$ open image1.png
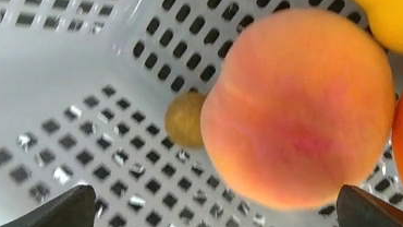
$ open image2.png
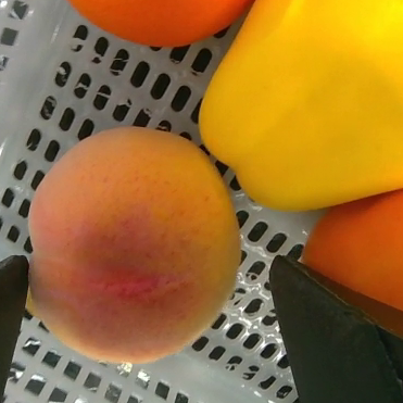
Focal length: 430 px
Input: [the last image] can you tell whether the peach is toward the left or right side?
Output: Left
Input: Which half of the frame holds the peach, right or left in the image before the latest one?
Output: Right
